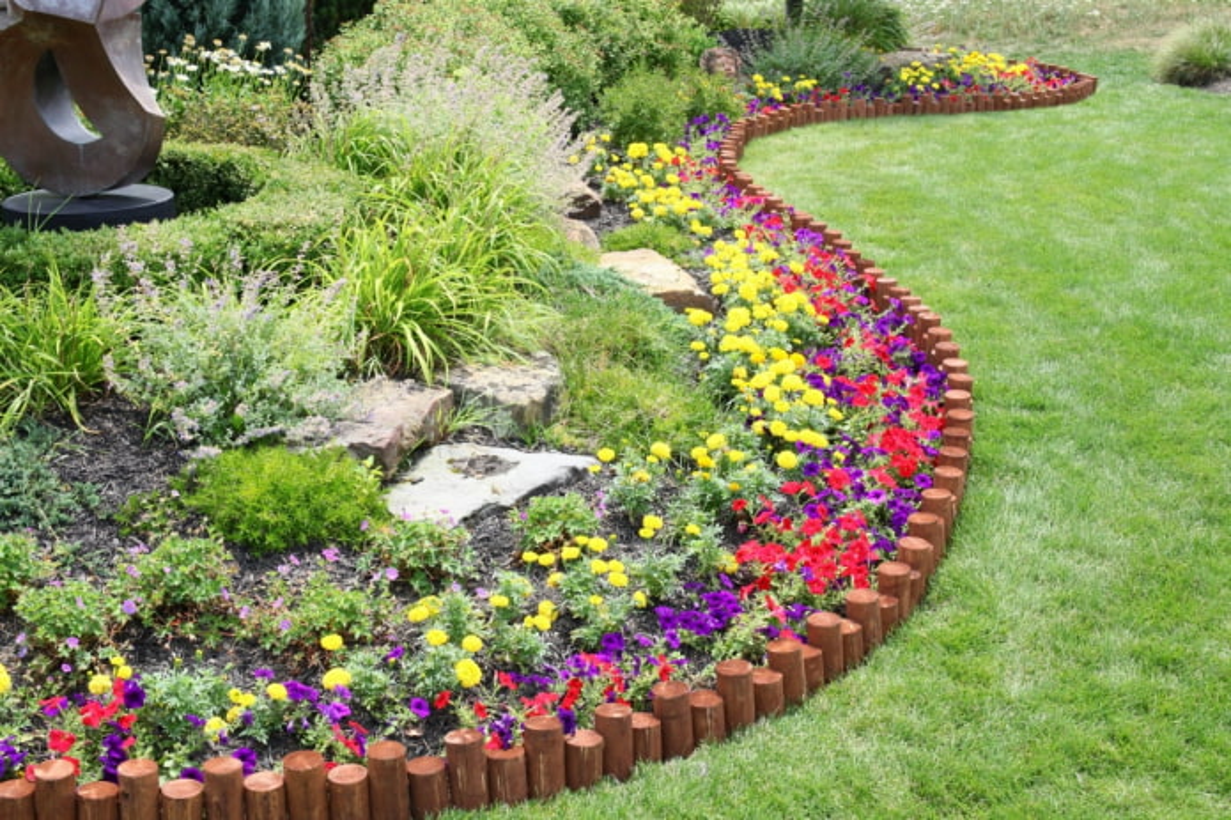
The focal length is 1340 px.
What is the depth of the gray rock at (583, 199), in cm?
816.0
